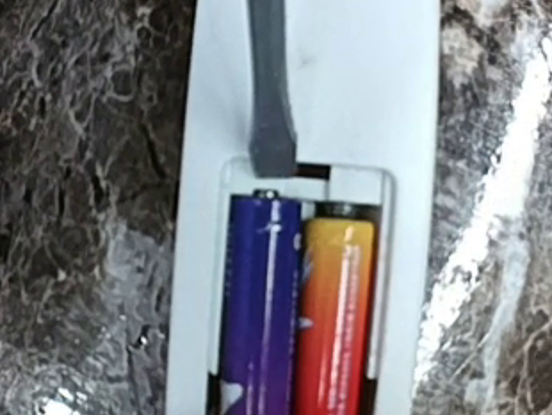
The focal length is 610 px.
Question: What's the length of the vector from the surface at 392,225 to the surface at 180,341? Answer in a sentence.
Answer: They're about 3.3 centimetres apart.

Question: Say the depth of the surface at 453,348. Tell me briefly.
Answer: Roughly 10.4 centimetres from the viewpoint.

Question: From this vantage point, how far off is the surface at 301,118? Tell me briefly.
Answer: Somewhere near 8.2 centimetres.

